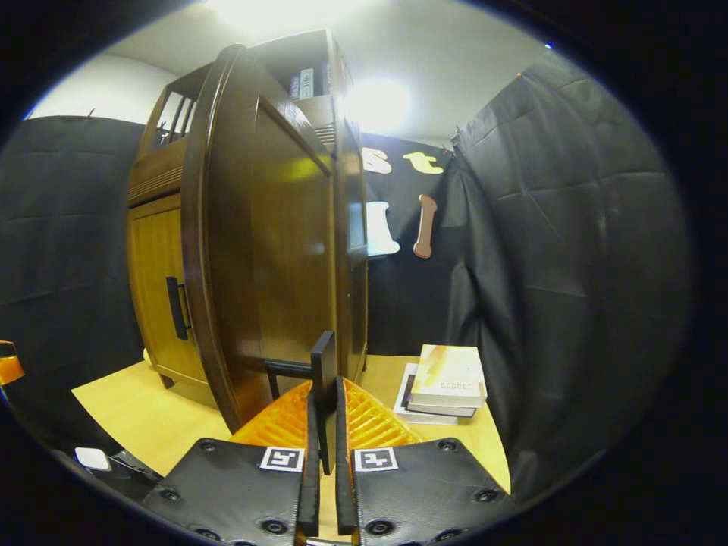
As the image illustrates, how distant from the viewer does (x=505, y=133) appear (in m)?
0.352

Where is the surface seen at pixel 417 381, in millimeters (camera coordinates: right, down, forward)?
(60, 126, 228)

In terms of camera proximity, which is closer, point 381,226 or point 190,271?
point 190,271

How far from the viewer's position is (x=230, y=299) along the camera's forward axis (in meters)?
0.086

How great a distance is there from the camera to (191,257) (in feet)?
0.234

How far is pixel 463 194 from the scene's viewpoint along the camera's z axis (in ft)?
1.795

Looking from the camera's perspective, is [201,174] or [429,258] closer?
[201,174]

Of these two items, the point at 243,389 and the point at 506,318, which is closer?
the point at 243,389

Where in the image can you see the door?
(273, 250)

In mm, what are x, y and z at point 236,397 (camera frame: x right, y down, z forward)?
(-54, 63, 83)

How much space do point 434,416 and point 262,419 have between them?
20.8cm

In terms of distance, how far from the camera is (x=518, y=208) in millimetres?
381

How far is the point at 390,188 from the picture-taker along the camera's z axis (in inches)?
18.85

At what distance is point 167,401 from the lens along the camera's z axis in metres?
0.201

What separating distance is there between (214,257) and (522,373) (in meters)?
0.515

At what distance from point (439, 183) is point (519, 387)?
21.04 inches

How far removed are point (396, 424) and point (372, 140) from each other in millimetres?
671

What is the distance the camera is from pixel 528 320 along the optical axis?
36.3 centimetres
